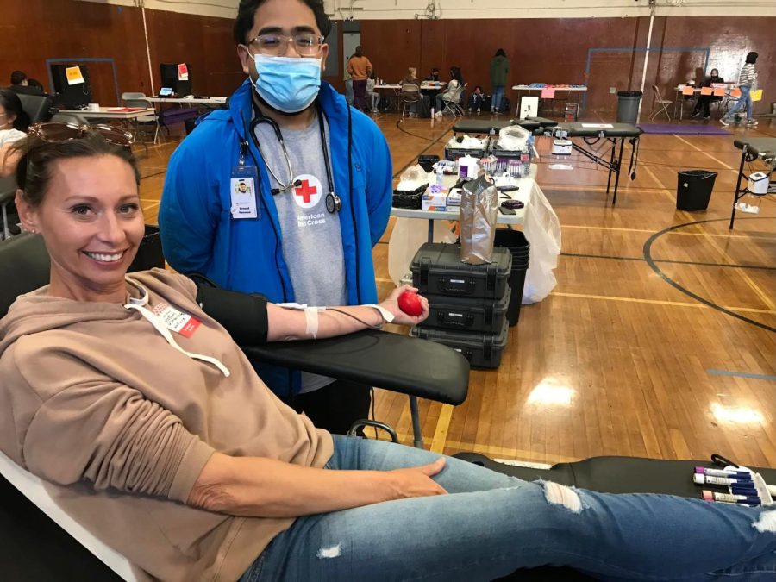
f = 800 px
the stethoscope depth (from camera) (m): 2.14
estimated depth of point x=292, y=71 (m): 2.13
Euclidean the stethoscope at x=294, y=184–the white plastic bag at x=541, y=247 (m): 2.12
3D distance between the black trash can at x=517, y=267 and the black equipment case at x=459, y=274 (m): 0.44
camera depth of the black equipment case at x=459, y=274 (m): 3.28
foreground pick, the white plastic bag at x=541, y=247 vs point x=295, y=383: point x=295, y=383
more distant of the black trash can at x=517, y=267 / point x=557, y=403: black trash can at x=517, y=267
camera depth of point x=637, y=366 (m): 3.37
